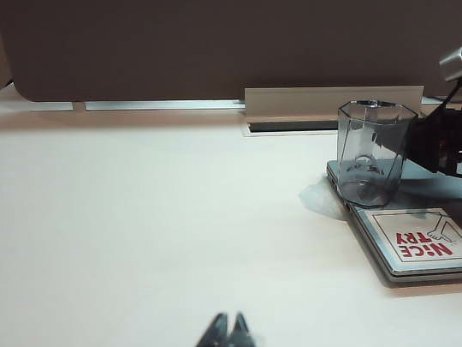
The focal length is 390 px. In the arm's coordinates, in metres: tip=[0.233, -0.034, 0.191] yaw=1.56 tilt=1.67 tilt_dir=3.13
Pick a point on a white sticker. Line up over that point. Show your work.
White sticker: at (425, 235)
Where the gripper would land: below the picture
Offset right in the picture ≈ 0.167 m
Offset up in the picture ≈ 0.268 m
Picture right, in the arm's axes = (cos(yaw), sin(yaw)) = (cos(1.56), sin(1.56)) = (0.011, 1.000)
Picture up, in the arm's axes = (-sin(yaw), cos(yaw)) = (-1.000, 0.011)
Move = offset right × picture right + offset up × picture up = 0.167 × (0.011, 1.000) + 0.268 × (-1.000, 0.011) = (-0.266, 0.170) m
New position = tip + move = (0.233, -0.034) + (-0.266, 0.170) = (-0.033, 0.136) m
Length of the move = √((-0.266)² + 0.170²) = 0.316 m
Lined up already (within 0.02 m)? 0.316 ≥ 0.02, so no
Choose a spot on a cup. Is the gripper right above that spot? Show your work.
Cup: at (374, 126)
Where the gripper would land: below the picture
Offset right in the picture ≈ 0.119 m
Offset up in the picture ≈ 0.324 m
Picture right, in the arm's axes = (cos(yaw), sin(yaw)) = (cos(1.56), sin(1.56)) = (0.011, 1.000)
Picture up, in the arm's axes = (-sin(yaw), cos(yaw)) = (-1.000, 0.011)
Move = offset right × picture right + offset up × picture up = 0.119 × (0.011, 1.000) + 0.324 × (-1.000, 0.011) = (-0.323, 0.123) m
New position = tip + move = (0.233, -0.034) + (-0.323, 0.123) = (-0.090, 0.089) m
Length of the move = √((-0.323)² + 0.123²) = 0.346 m
Lined up (within 0.02 m)? 0.346 ≥ 0.02, so no
